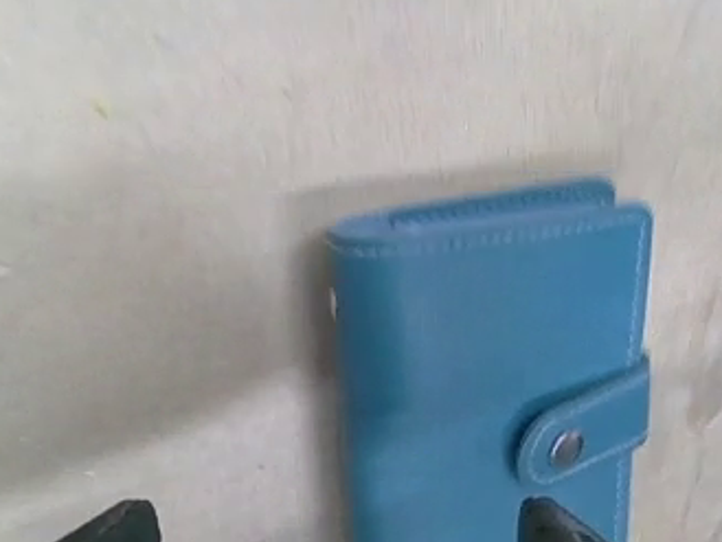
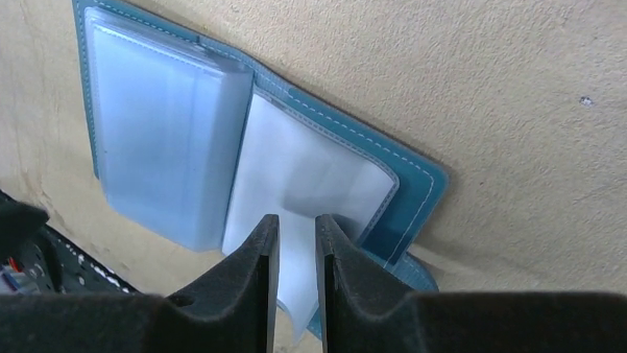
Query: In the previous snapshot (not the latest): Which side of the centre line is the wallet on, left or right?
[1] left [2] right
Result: [2] right
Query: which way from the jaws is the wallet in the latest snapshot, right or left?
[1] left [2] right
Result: [1] left
